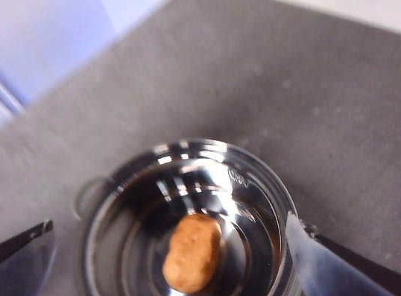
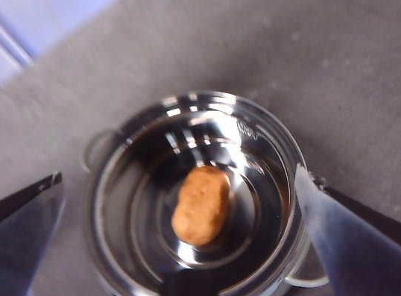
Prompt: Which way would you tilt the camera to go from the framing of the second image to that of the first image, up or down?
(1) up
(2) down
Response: (1) up

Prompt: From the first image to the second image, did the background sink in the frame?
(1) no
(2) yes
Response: (1) no

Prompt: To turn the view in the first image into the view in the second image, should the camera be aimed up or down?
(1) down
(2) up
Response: (1) down

